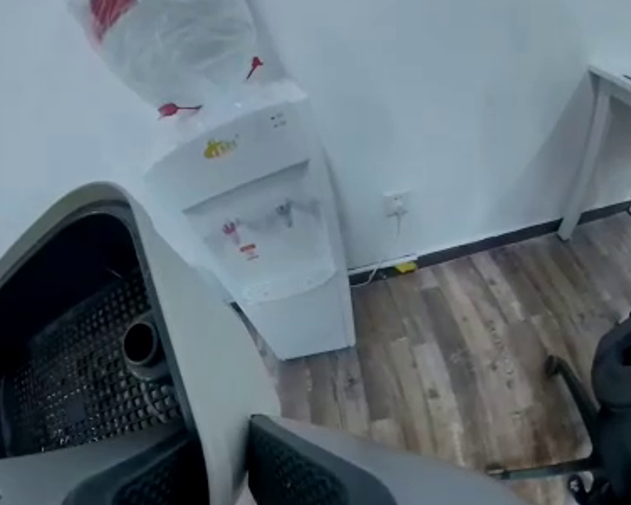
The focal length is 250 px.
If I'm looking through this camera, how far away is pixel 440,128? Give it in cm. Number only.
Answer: 74
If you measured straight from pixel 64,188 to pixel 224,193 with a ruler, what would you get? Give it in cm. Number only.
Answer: 66
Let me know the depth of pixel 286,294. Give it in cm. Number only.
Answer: 62
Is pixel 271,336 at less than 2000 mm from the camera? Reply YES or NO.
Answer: YES
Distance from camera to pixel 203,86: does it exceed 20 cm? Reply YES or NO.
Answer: YES
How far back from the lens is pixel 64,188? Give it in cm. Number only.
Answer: 57
